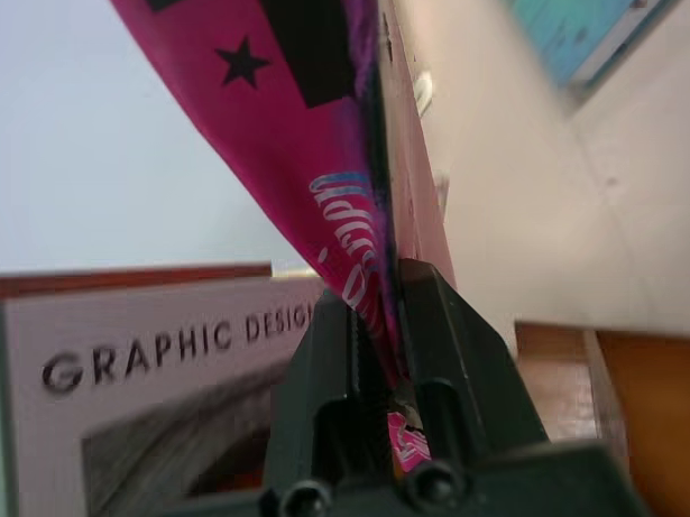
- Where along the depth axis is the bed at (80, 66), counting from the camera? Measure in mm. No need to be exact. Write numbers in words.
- No bed visible
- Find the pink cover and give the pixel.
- (309, 125)
